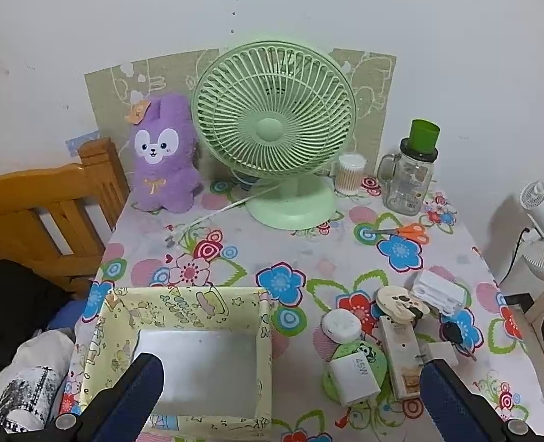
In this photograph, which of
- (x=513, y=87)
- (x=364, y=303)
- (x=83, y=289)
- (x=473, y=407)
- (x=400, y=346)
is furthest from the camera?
(x=83, y=289)

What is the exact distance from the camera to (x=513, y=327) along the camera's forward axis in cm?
37.4

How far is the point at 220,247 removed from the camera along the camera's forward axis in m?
0.518

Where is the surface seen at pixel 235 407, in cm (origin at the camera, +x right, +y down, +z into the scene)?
(-4.5, 21.3, 31.0)

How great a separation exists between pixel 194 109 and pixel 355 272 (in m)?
0.341

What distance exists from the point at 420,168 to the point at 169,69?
48.9 centimetres

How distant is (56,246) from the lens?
0.747 m

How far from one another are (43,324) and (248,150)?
0.762m

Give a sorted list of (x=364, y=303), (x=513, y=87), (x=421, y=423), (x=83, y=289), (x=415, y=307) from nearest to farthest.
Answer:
(x=421, y=423)
(x=415, y=307)
(x=364, y=303)
(x=513, y=87)
(x=83, y=289)

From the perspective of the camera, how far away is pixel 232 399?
0.318m

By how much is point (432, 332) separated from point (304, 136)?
0.326 m

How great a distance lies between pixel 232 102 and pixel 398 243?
1.199 feet

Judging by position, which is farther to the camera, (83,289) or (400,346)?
(83,289)

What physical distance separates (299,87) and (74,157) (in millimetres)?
543

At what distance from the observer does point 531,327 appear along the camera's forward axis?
1.072 m

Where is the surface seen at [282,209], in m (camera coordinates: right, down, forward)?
(0.019, -0.020, 0.559)

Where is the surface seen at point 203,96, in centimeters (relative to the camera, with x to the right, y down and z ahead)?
(-8.9, -16.4, 37.5)

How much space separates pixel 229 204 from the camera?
1.962ft

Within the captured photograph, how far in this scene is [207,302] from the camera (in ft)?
1.123

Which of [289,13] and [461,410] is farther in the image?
[289,13]

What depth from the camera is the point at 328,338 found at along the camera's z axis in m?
0.387

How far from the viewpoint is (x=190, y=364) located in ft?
1.159

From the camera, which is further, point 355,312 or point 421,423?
point 355,312
